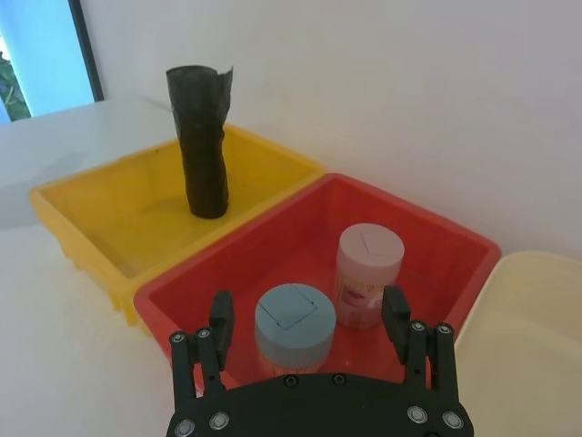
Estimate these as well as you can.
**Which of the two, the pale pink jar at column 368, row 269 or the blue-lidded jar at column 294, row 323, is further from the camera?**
the pale pink jar

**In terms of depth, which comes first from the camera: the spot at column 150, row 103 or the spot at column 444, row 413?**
the spot at column 444, row 413

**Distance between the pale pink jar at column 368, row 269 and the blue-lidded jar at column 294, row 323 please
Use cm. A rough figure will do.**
8 centimetres

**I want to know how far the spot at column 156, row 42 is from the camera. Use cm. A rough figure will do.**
57 centimetres

